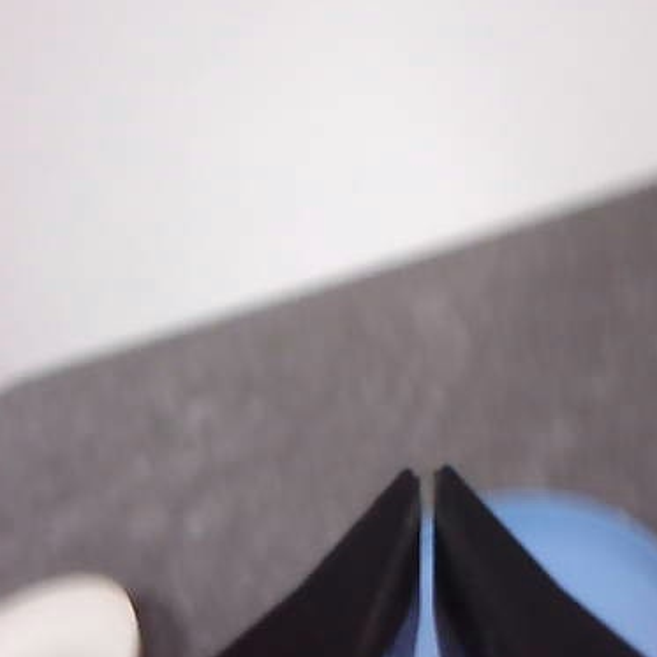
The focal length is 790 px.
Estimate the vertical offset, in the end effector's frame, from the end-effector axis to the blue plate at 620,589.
Down by 15.8 centimeters.

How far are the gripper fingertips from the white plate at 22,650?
44.3 centimeters.

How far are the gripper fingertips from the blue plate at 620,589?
24.1 centimeters.

